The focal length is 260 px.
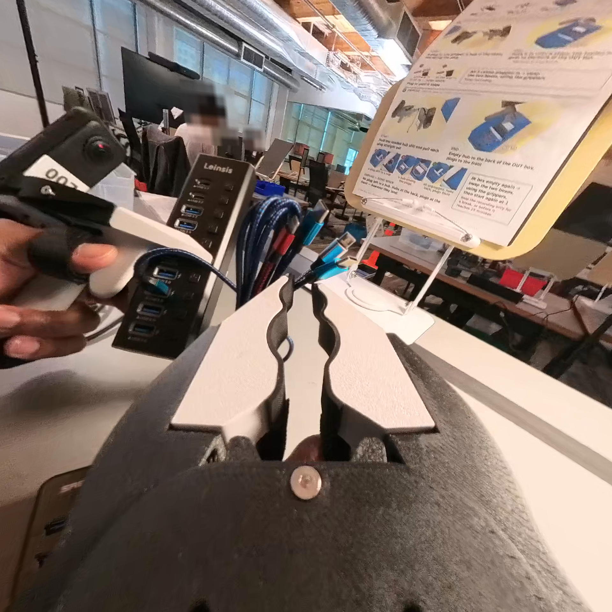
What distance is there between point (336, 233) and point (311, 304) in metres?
4.60

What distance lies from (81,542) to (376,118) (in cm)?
62.3

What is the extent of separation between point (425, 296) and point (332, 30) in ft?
18.18

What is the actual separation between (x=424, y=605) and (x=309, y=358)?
0.900 ft

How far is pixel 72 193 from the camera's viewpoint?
0.518 ft

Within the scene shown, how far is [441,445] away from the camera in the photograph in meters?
0.06

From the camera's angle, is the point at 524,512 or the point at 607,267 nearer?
the point at 524,512

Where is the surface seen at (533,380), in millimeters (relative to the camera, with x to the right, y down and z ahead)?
(352, 115, 397)

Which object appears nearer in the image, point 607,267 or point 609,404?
point 607,267

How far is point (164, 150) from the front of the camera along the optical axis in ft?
6.17

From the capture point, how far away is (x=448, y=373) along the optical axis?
1.168 feet

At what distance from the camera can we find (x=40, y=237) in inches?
5.89

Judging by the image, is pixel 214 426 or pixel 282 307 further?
pixel 282 307

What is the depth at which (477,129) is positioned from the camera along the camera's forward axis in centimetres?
37.9

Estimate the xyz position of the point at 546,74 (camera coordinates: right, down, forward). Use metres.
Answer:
(0.322, -0.310, 0.344)

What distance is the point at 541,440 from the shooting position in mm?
288

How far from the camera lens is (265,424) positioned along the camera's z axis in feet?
0.23

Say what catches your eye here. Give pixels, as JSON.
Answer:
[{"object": "bundled blue braided cables", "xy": [265, 245]}]
